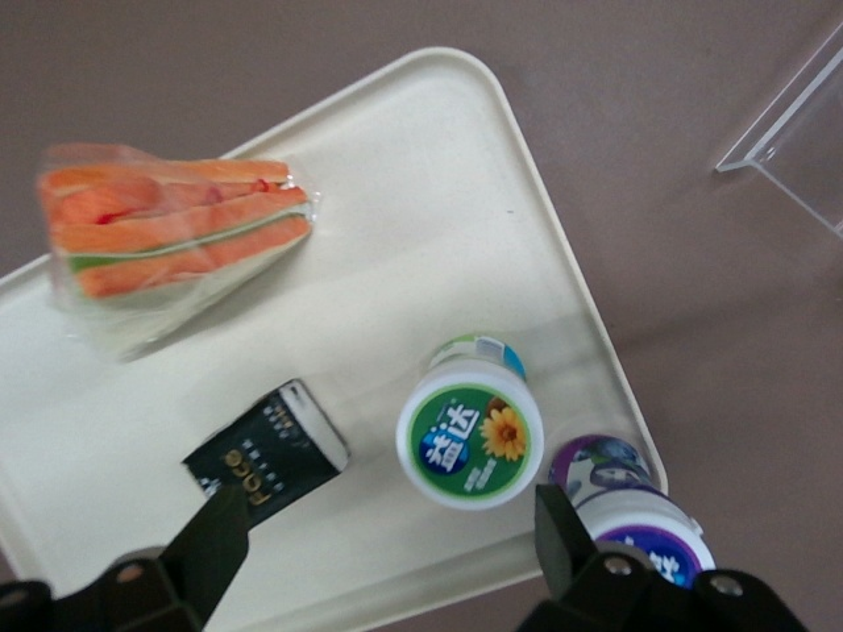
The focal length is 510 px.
Q1. Verify: TCP axis passes within 0.05 m of the green-and-yellow label at pixel 470,433.
A1. Yes.

Q2. From fingertips to the tray at pixel 395,225, what's the distance in m? Number only.
A2. 0.145

